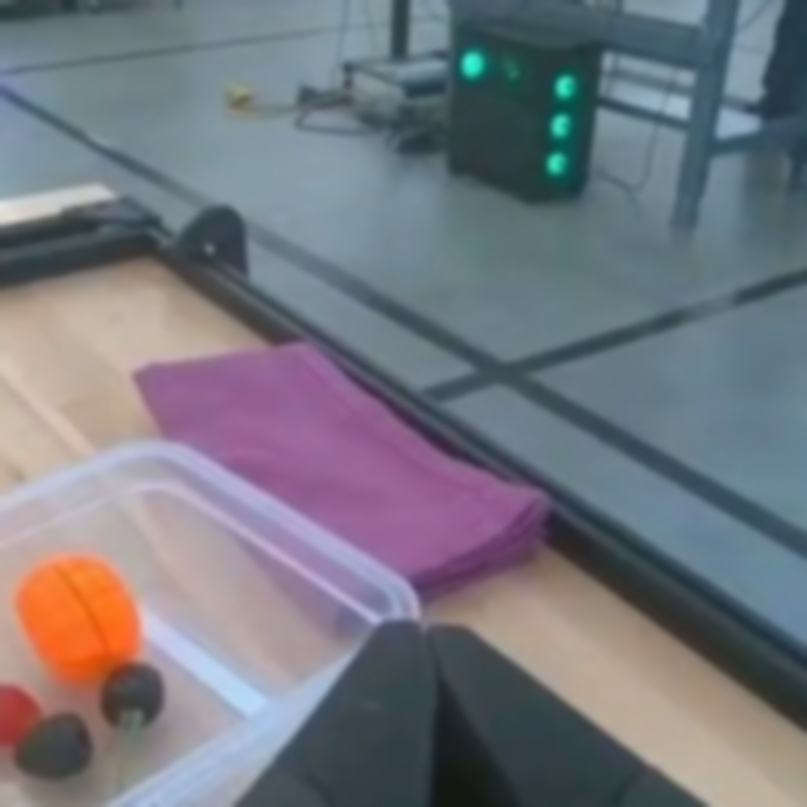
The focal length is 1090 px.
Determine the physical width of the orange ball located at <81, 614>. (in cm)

About 4.1 centimetres.

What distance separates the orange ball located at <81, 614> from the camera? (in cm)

About 41.1 centimetres.

